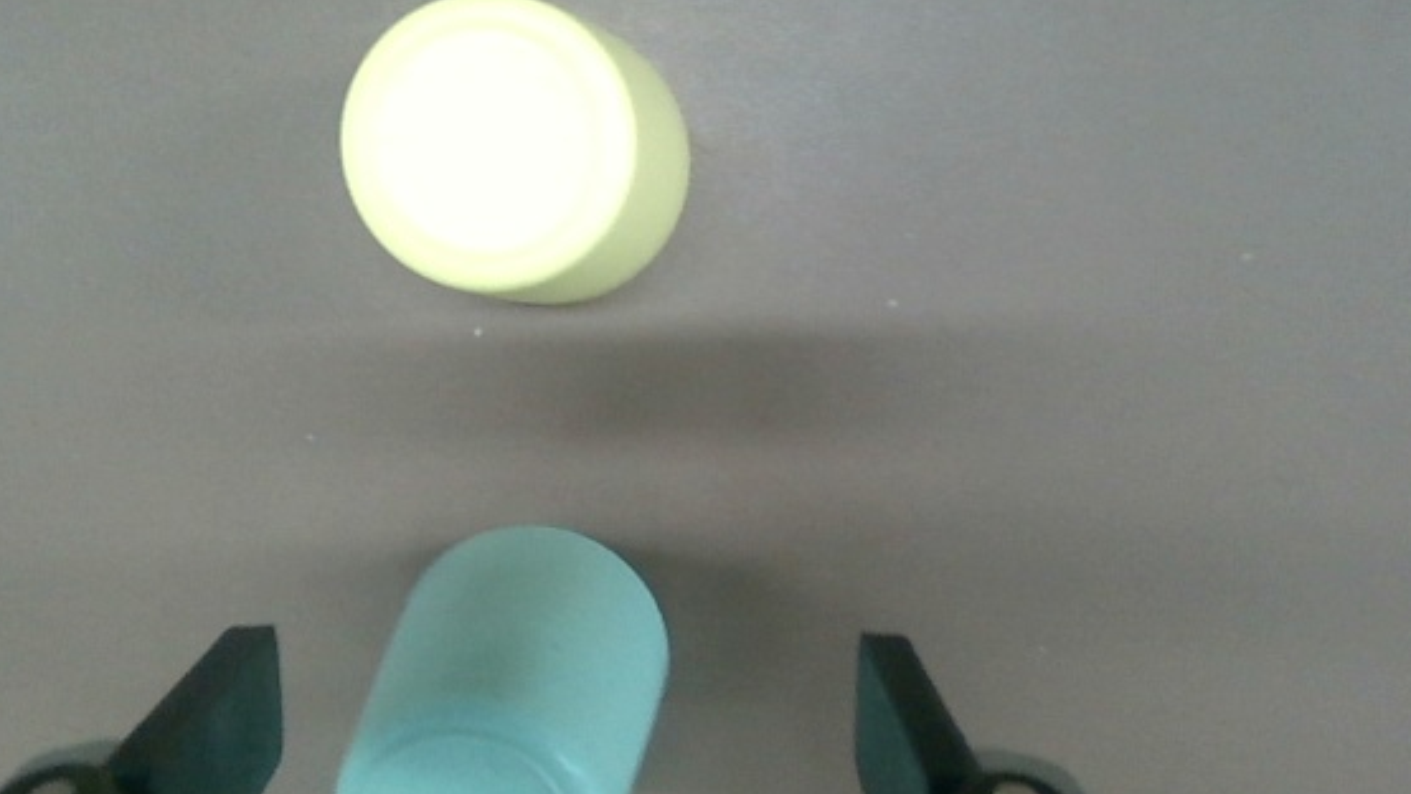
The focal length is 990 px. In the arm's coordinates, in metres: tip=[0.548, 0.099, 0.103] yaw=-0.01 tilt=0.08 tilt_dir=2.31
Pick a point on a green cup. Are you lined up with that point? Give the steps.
Green cup: at (508, 716)
Where the gripper would land: (621, 494)
Error right in the picture ≈ -0.016 m
Error up in the picture ≈ -0.021 m
Picture right, in the arm's axes = (cos(yaw), sin(yaw)) = (cos(-0.01), sin(-0.01)) = (1.000, -0.010)
Picture up, in the arm's axes = (-sin(yaw), cos(yaw)) = (0.010, 1.000)
Move = error right × picture right + error up × picture up = -0.016 × (1.000, -0.010) + (-0.021) × (0.010, 1.000) = (-0.016, -0.021) m
New position = tip + move = (0.548, 0.099) + (-0.016, -0.021) = (0.532, 0.078) m
Distance to move = √((-0.016)² + (-0.021)²) = 0.026 m
Lined up (within 0.02 m)? 0.026 ≥ 0.02, so no
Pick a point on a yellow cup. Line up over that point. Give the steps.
Yellow cup: at (511, 150)
Where the gripper would land: (621, 494)
Error right in the picture ≈ -0.014 m
Error up in the picture ≈ 0.087 m
Picture right, in the arm's axes = (cos(yaw), sin(yaw)) = (cos(-0.01), sin(-0.01)) = (1.000, -0.010)
Picture up, in the arm's axes = (-sin(yaw), cos(yaw)) = (0.010, 1.000)
Move = error right × picture right + error up × picture up = -0.014 × (1.000, -0.010) + 0.087 × (0.010, 1.000) = (-0.013, 0.087) m
New position = tip + move = (0.548, 0.099) + (-0.013, 0.087) = (0.535, 0.186) m
Distance to move = √((-0.013)² + 0.087²) = 0.088 m
Lined up before moving (within 0.02 m)? 0.088 ≥ 0.02, so no
